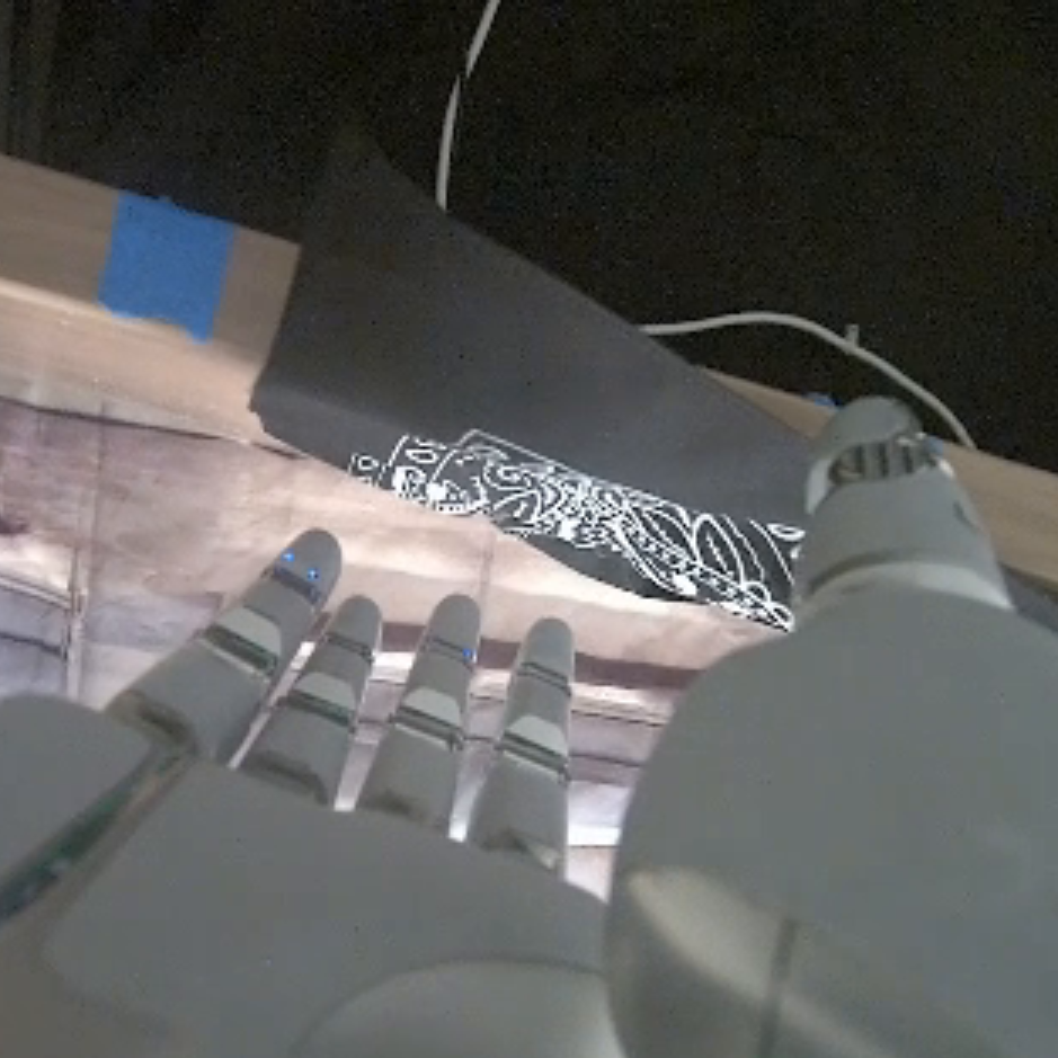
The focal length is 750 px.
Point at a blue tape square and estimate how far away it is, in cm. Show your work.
Location: (170, 261)
Endpoints: (109, 255), (225, 278)
Span in pixels = √((225 − 109)² + (278 − 255)²) = 118 px
True span ≈ 2.5 cm
Depth = focal length × true span ÷ span in pixels = 750 × 2.5 ÷ 118 = 15.9 cm
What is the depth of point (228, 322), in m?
0.16
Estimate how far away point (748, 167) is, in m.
0.81
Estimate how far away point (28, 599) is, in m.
0.89
